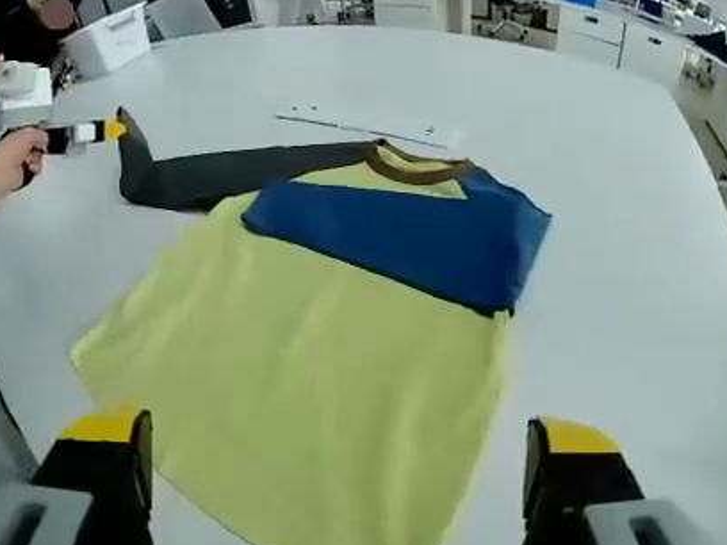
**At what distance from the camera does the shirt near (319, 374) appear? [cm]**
approximately 27.9 cm

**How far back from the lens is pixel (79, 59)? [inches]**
approximately 39.6 in

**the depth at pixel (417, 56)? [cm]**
approximately 72.8 cm

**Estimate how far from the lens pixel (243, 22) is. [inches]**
approximately 86.5 in

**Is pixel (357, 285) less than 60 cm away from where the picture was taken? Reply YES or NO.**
YES

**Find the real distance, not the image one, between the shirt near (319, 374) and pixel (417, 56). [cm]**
approximately 73.2 cm

